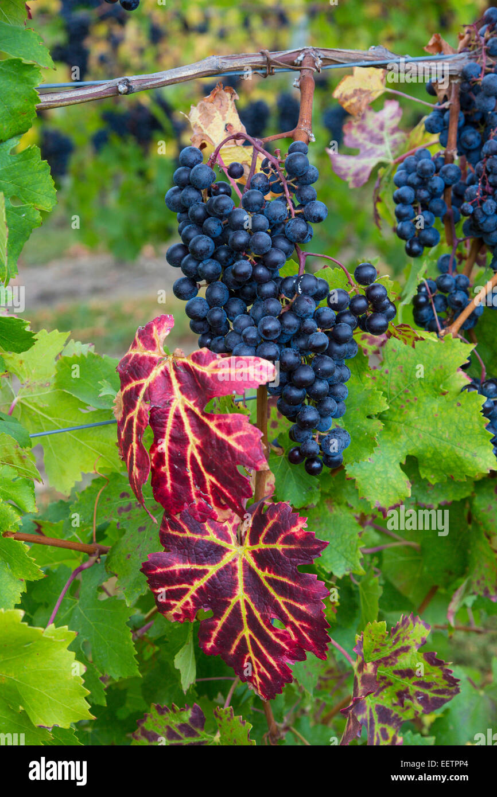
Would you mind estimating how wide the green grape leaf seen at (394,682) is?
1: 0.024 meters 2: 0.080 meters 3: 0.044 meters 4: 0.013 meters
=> 2
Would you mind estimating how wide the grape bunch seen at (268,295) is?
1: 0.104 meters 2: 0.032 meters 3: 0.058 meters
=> 1
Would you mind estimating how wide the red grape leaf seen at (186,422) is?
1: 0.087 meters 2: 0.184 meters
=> 1
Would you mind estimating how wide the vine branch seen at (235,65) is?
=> 0.010 meters
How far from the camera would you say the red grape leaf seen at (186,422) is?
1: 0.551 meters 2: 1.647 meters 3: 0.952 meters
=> 1
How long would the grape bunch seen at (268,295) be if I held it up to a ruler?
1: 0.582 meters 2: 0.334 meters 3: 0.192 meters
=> 3
